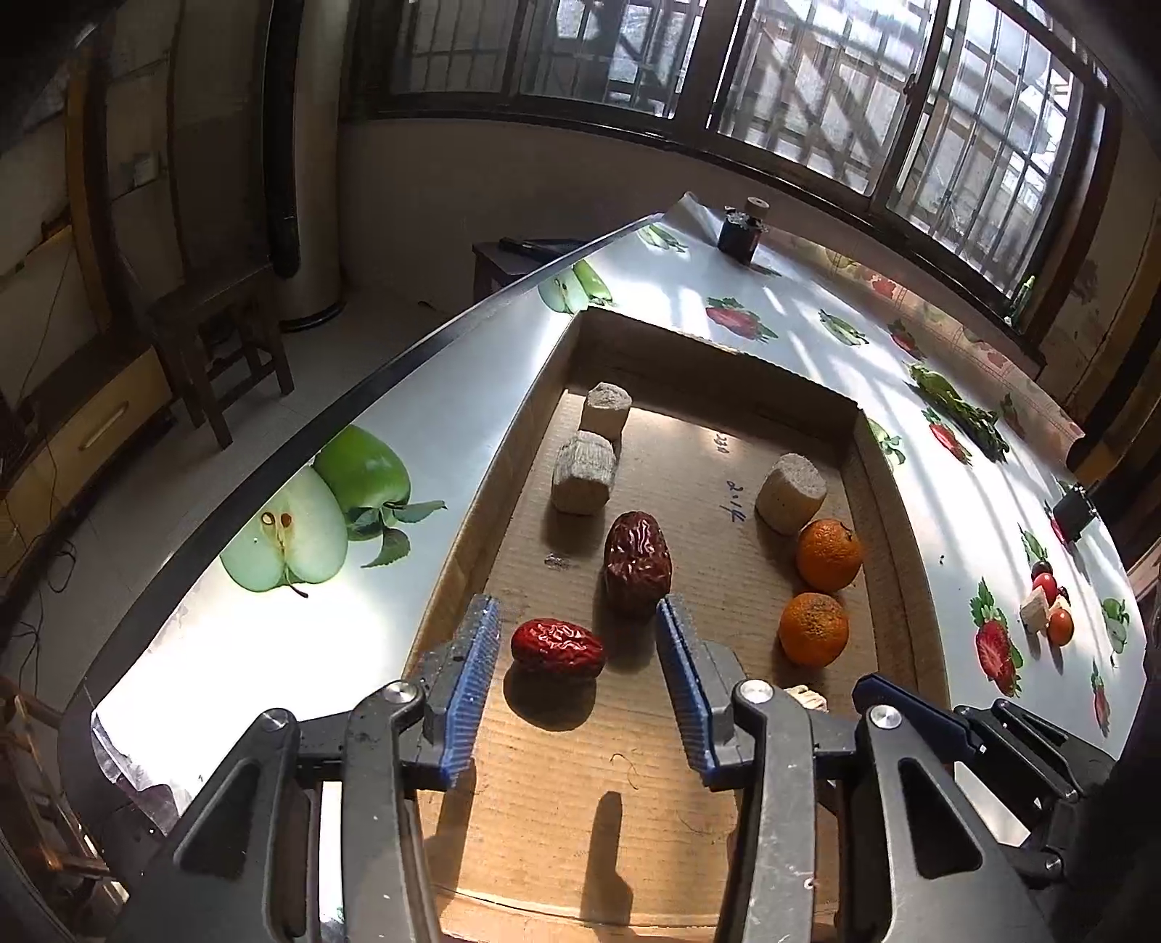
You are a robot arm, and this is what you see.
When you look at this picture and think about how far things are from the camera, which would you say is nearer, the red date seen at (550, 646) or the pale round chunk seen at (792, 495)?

red date

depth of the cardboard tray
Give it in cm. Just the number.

11.4

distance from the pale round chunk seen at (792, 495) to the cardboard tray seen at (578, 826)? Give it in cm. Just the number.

16.6

